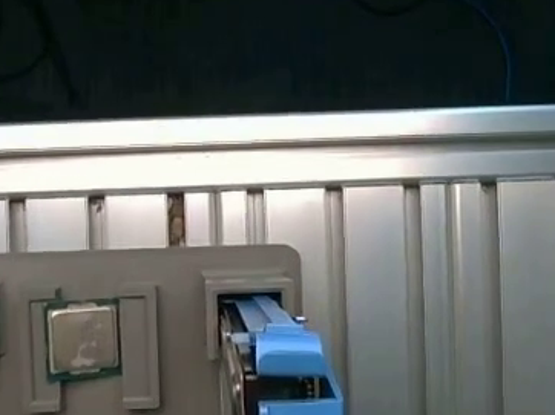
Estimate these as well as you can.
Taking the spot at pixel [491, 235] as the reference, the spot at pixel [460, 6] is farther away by 86.3cm.
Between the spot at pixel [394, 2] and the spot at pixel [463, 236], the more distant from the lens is the spot at pixel [394, 2].
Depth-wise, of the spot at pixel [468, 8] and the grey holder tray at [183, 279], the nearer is the grey holder tray at [183, 279].
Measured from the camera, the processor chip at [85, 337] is 27.8cm away.
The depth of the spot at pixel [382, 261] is 31.2cm.
